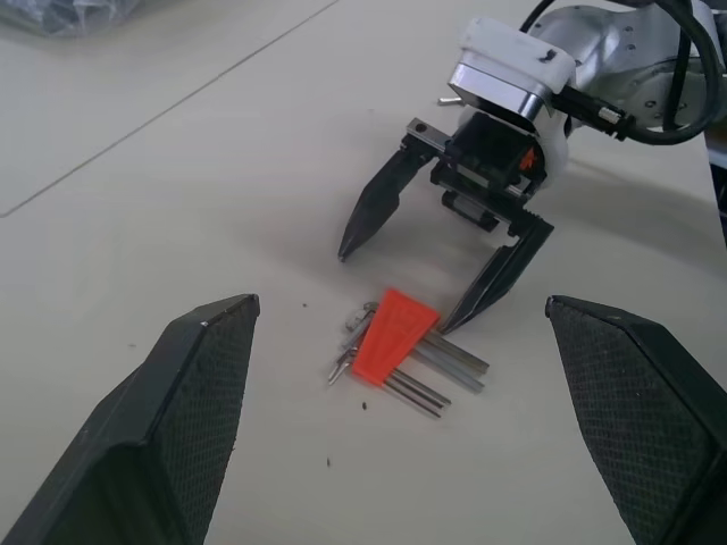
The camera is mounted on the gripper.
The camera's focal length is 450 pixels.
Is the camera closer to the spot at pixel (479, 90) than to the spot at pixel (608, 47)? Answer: yes
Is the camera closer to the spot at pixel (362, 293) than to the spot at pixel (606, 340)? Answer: no
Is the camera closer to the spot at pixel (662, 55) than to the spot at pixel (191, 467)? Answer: no
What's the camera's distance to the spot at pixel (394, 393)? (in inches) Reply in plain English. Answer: The spot at pixel (394, 393) has a depth from the camera of 7.5 inches.
